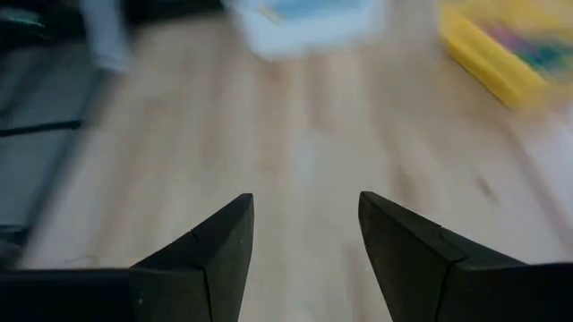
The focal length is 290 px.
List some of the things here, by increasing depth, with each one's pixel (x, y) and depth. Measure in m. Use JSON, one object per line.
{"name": "yellow plastic bin", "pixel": [521, 50], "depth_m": 0.274}
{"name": "white plastic container", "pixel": [277, 29], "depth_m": 0.378}

